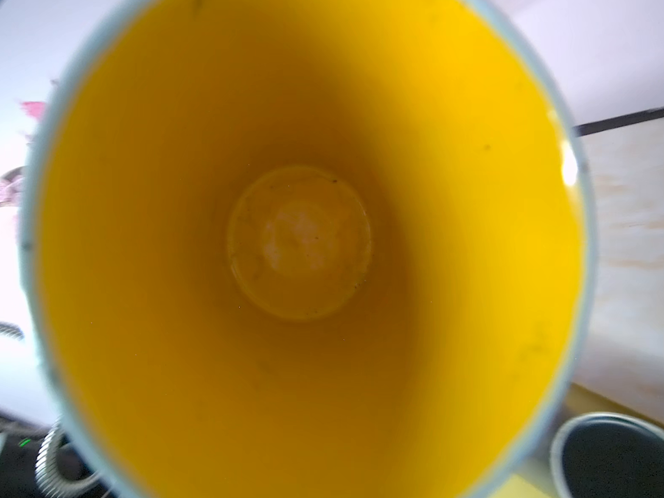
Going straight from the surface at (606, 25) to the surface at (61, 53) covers 0.910 m.
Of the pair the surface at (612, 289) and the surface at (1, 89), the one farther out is the surface at (1, 89).
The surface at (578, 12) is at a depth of 0.412 m.
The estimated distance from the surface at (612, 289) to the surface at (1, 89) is 0.999 m.
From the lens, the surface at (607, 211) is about 0.398 m away.
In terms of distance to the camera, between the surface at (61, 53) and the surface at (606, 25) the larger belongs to the surface at (61, 53).
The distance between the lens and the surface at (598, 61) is 0.445 m.
